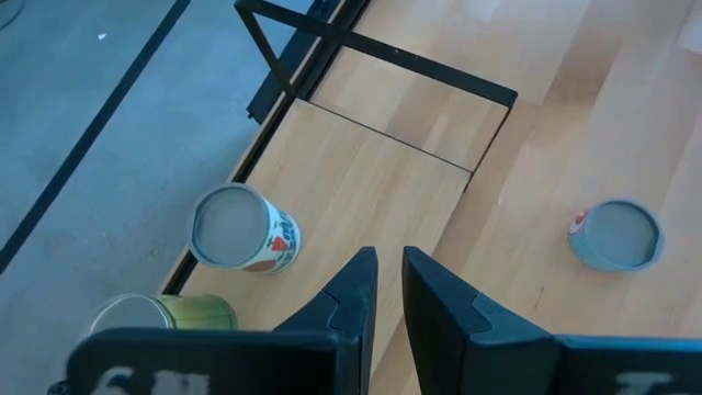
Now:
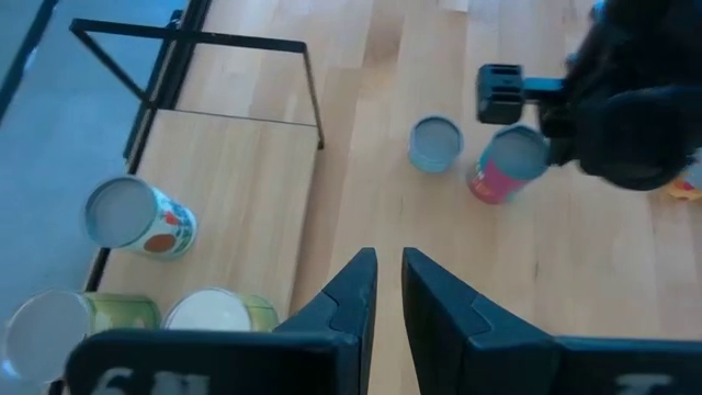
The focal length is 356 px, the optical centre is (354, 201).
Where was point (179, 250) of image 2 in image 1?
[277, 270]
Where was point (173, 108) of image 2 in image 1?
[311, 97]
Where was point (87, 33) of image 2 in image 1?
[252, 13]
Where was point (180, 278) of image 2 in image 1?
[268, 298]
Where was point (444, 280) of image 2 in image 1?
on the gripper
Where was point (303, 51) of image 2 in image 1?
[510, 104]
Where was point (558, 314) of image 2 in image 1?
out of view
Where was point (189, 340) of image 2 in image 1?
on the gripper
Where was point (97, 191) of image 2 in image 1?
[212, 193]
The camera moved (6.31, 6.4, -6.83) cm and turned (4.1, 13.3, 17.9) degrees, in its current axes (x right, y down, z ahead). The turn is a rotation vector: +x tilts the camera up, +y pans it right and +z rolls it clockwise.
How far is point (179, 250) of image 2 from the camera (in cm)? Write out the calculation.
In image 1: (277, 270)
Lens distortion: small
Corrected for the turn = (277, 270) rotated by (-4.1, -13.3, -17.9) degrees = (216, 339)
Shift in y = 339 - 250 = 89 px
Pixels from centre = 339 - 201 = 138 px
Depth = (focal length * move down - pixels from centre * move ahead) / shift = (356 * 6.4 - 138 * (-6.83)) / 89 = (2278.4 - (-942.54)) / 89 = 3220.94 / 89 = 36.2 cm
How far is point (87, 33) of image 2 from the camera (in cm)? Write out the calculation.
In image 1: (252, 13)
Lens distortion: small
Corrected for the turn = (252, 13) rotated by (-4.1, -13.3, -17.9) degrees = (105, 81)
Shift in y = 81 - 33 = 48 px
Pixels from centre = 81 - 201 = -120 px
Depth = (focal length * move down - pixels from centre * move ahead) / shift = (356 * 6.4 - (-120) * (-6.83)) / 48 = (2278.4 - 819.6) / 48 = 1458.8 / 48 = 30.4 cm
